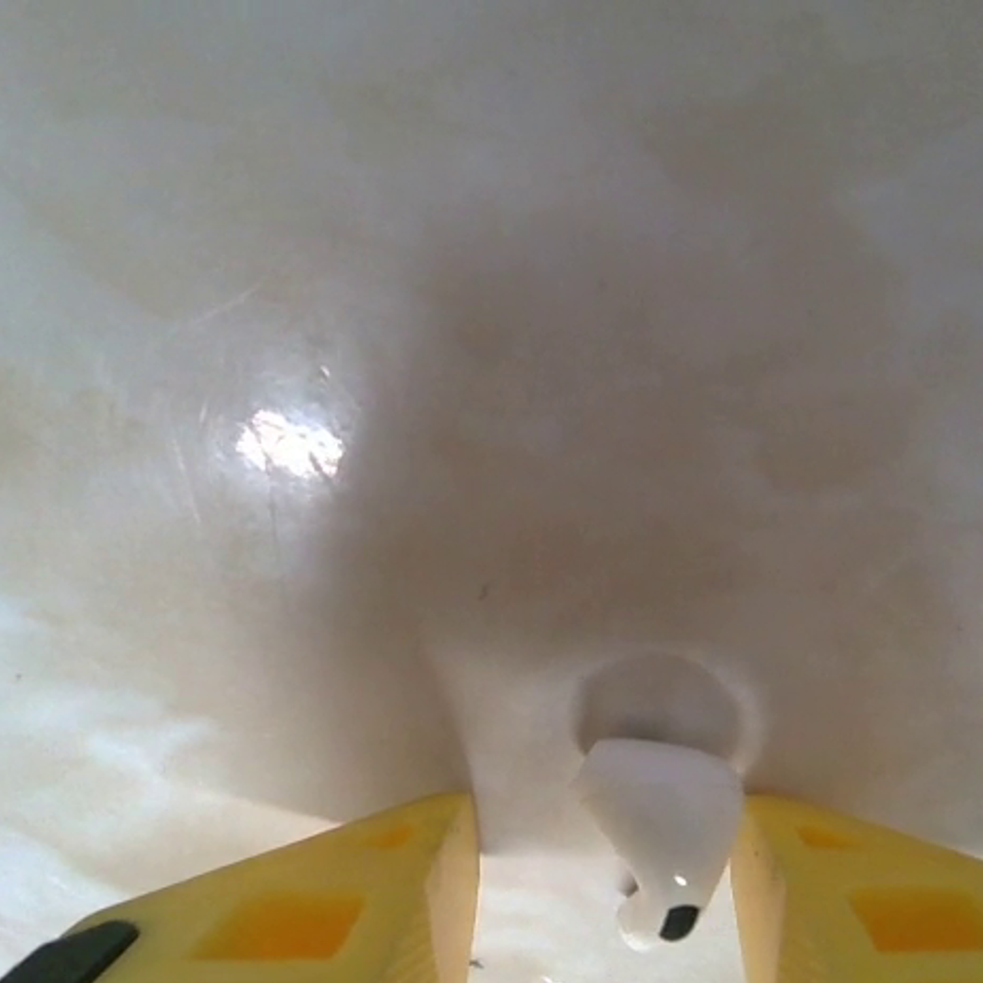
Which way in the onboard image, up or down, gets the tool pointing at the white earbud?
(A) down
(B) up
B

